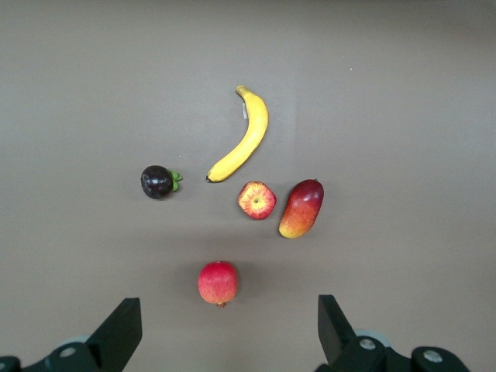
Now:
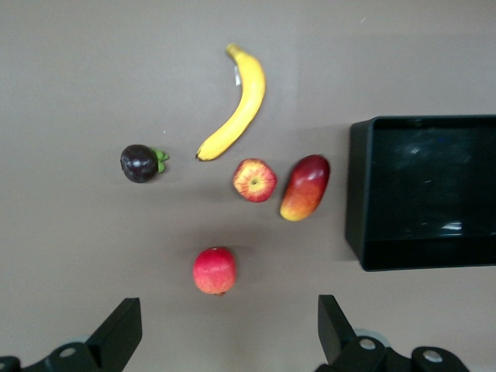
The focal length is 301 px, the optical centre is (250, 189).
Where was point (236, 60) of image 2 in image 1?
[244, 99]
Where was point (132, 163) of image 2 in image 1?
[151, 180]
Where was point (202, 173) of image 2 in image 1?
[211, 193]
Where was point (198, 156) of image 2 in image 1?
[208, 177]
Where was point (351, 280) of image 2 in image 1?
[344, 297]
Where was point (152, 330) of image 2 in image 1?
[156, 340]
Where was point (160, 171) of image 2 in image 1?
[174, 190]
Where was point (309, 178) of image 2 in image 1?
[305, 199]
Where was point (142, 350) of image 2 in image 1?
[145, 360]
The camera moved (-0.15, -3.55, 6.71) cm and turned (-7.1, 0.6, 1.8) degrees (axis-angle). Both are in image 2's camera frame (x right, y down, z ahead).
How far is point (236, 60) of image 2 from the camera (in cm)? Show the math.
In image 1: (244, 99)
Lens distortion: small
Without the rotation = (244, 99) rotated by (7.1, -0.6, -1.8) degrees = (237, 57)
Parallax in y = 57 − 60 = -3 px, too small to triangulate
Depth ≈ 47.3 cm
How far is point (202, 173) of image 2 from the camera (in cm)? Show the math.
In image 1: (211, 193)
Lens distortion: small
Without the rotation = (211, 193) rotated by (7.1, -0.6, -1.8) degrees = (207, 157)
Parallax in y = 157 − 173 = -16 px
Pixels from centre = 157 − 189 = -32 px
Depth = (focal length × move down − pixels from centre × move ahead) / parallax = (301 × (-3.55) − (-32) × 6.71) / (-16) = (-1068.55 − (-214.72)) / (-16) = -853.83 / (-16) = 53.4 cm
